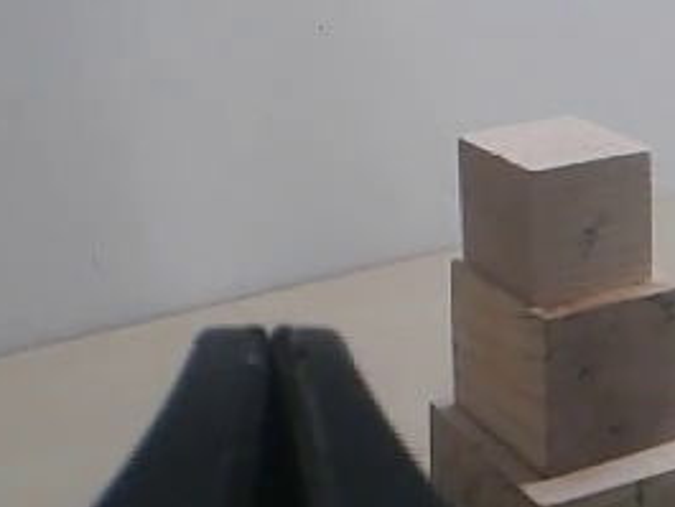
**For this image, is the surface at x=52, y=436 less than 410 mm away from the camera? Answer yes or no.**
No.

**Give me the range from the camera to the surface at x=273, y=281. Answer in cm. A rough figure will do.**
81 cm.

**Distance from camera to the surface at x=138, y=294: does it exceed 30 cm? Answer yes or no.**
Yes.

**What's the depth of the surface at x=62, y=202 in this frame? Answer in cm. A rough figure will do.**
72 cm.

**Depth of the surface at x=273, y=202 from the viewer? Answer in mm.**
788 mm.

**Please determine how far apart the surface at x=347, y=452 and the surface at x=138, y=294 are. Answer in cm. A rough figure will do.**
68 cm.

